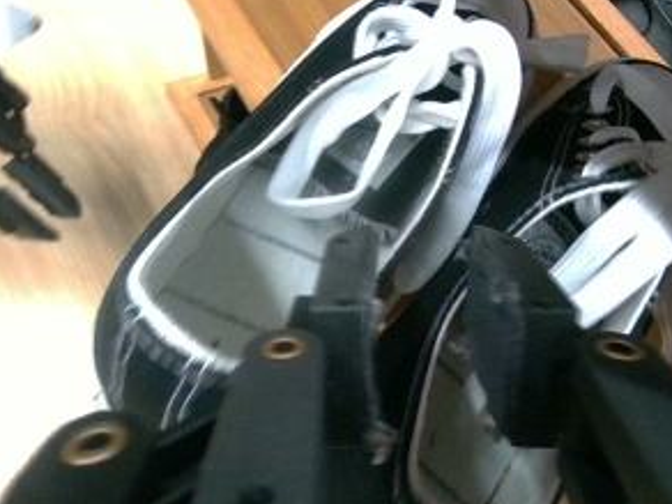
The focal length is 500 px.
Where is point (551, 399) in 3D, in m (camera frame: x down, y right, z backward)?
(0.023, 0.034, -0.076)

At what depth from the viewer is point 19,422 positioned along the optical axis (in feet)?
1.085

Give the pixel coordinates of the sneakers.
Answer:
(369,203)

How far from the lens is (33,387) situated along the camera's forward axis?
34.0 cm

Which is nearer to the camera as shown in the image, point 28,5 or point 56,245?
point 56,245

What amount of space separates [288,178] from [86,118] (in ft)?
1.083

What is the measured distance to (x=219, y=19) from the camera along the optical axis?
243 millimetres

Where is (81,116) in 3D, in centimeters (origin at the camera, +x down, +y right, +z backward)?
(-11.3, -20.9, -42.7)

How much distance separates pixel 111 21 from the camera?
1.549 ft

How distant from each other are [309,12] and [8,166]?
0.617ft

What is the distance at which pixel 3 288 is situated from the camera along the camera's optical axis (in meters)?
0.363

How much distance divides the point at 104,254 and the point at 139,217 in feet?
0.123

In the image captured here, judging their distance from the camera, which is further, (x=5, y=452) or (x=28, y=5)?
(x=28, y=5)

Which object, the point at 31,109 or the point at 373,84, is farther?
the point at 31,109

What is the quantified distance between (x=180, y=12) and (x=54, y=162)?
193mm

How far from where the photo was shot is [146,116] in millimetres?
435

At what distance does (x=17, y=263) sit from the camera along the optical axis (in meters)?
0.371

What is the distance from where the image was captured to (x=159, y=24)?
47.8 cm
